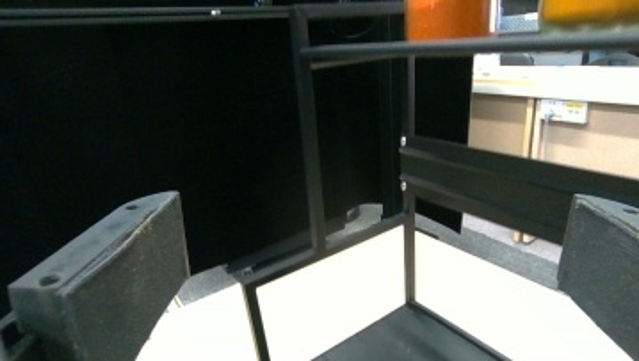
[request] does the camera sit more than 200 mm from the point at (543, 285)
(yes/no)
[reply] yes
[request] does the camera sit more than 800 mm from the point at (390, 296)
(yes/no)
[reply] no
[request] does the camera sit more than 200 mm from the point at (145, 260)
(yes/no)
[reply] no
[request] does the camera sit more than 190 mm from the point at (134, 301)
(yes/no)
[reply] no
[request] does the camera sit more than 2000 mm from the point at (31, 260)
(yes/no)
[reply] no
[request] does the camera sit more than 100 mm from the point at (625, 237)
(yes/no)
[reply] no
